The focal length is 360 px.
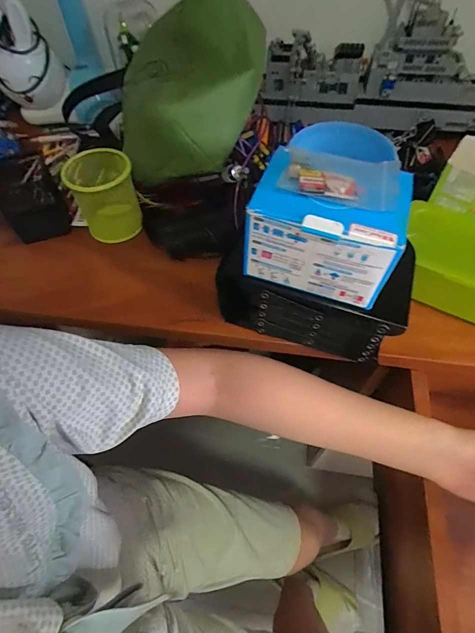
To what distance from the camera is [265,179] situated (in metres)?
0.319

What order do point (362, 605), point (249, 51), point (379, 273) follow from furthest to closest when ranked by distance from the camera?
point (362, 605), point (249, 51), point (379, 273)

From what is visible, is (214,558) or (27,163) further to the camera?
(27,163)

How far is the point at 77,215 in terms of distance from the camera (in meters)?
0.558

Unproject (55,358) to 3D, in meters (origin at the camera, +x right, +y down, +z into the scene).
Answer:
(-0.122, 0.028, 0.238)

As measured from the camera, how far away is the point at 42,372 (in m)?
0.229

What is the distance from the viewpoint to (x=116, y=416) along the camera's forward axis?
0.266 m

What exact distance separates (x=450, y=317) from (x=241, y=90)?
35.9 cm

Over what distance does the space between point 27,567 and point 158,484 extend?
1.159 ft

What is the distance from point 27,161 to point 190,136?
1.244ft

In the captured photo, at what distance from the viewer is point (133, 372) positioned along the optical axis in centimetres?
27.3

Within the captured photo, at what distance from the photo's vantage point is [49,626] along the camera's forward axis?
0.215m

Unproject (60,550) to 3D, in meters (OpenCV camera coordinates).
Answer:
(-0.130, 0.173, 0.263)

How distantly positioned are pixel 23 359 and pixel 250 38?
383 mm

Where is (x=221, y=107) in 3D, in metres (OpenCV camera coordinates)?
(-0.018, -0.234, 0.399)

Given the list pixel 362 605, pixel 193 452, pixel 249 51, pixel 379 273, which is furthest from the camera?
pixel 193 452

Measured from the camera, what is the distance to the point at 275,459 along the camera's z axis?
1104 millimetres

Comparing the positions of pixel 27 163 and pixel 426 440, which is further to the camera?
pixel 27 163

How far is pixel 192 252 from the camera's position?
0.504m

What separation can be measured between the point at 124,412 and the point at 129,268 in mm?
292

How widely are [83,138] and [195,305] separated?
433 millimetres

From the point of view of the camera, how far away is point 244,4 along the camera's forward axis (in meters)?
0.368
